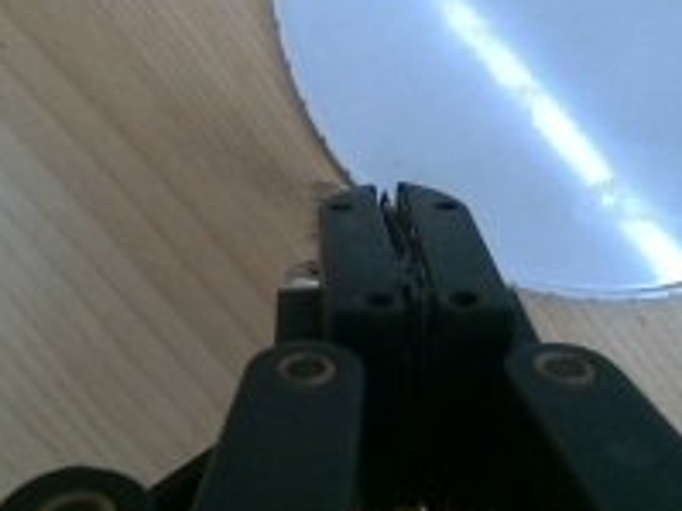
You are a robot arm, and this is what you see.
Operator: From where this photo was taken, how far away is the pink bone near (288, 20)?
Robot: The camera can't see the pink bone from here.
